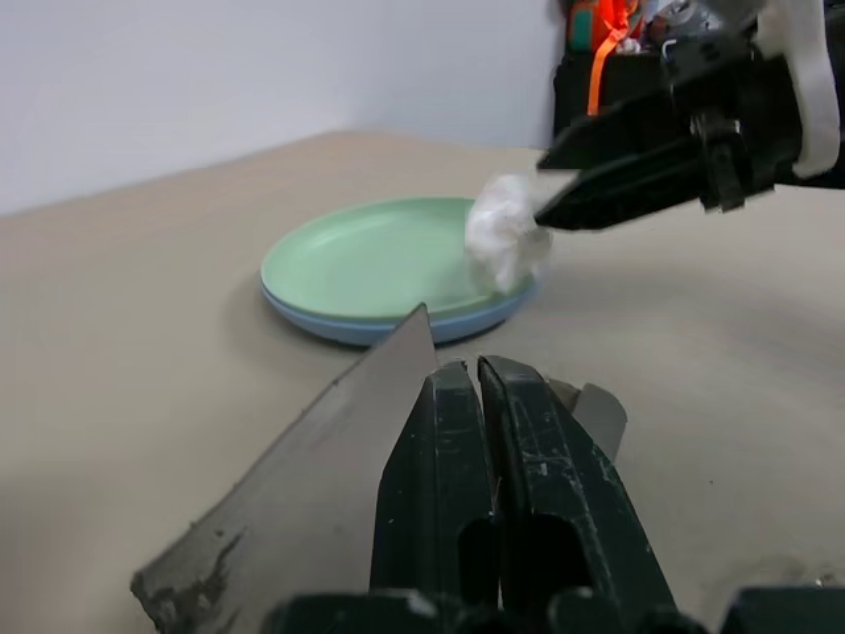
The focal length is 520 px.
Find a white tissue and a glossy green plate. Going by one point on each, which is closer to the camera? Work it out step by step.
White tissue: at (506, 247), depth ≈ 25.9 cm
Glossy green plate: at (365, 263), depth ≈ 37.0 cm
Compare the depths: 25.9 < 37.0
Closer to the camera: white tissue
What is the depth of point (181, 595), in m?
0.130
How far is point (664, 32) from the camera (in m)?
1.137
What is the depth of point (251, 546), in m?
0.144
